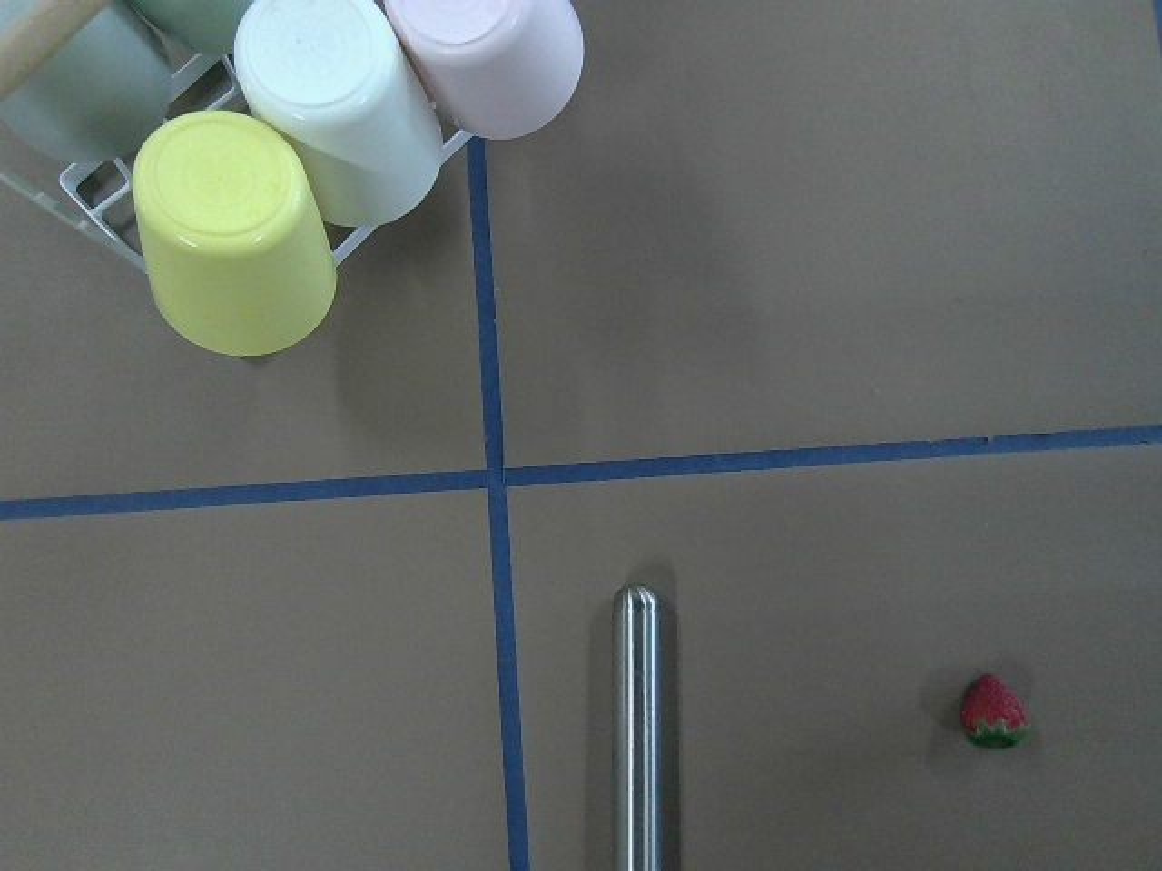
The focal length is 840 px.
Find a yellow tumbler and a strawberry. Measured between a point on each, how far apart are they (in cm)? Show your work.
Yellow tumbler: pixel (240, 264), depth ~ 30.0 cm
Strawberry: pixel (994, 721), depth ~ 41.5 cm
Gap in the image plane ~ 38.1 cm
Depth gap = 41.5 - 30.0 = 11.5 cm
Total distance = sqrt(gap in the image plane**2 + depth gap**2) = sqrt(38.1**2 + 11.5**2) = 39.8 cm
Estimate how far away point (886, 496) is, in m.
0.450
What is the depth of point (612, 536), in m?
0.441
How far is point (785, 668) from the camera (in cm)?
43.9
